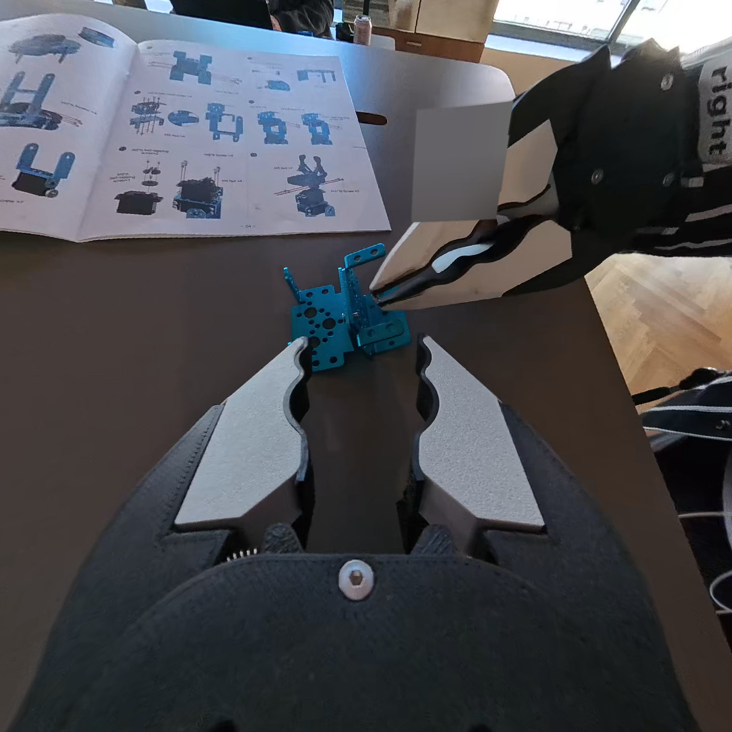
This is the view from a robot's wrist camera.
Q1. How far apart are the surface at 592,266 and the surface at 434,42 in real space, point to point? Answer in cm. Number only.
A1. 282.6

Q2. What is the depth value of the surface at 434,42? Answer in cm. Number only.
A2. 203.7

Q3. Give the 3D distance separating the surface at 4,341 and the surface at 264,470. Answer in cm. Number only.
A3. 19.4

